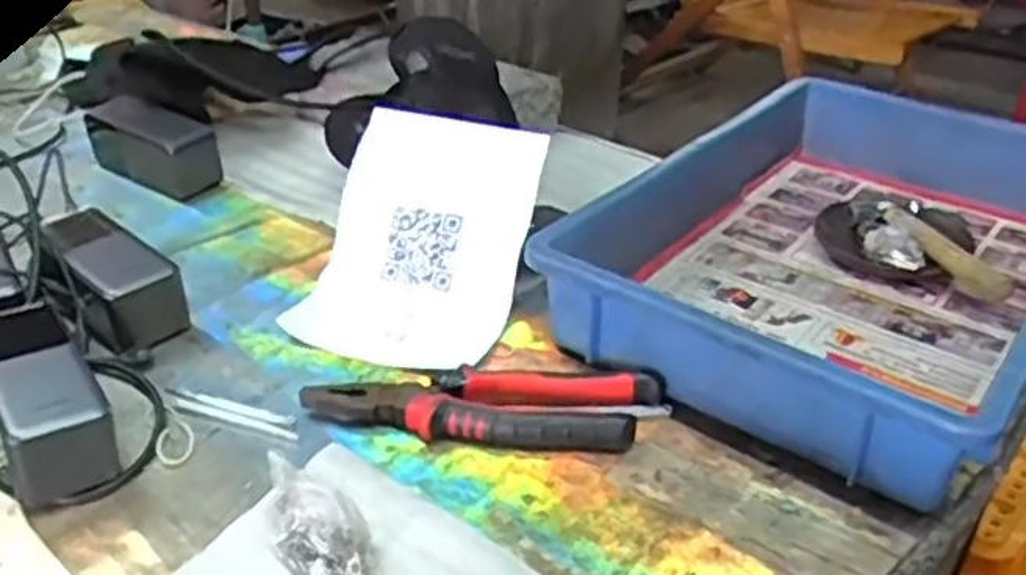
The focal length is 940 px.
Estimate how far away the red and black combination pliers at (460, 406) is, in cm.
57.3
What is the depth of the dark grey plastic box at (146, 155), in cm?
86.7
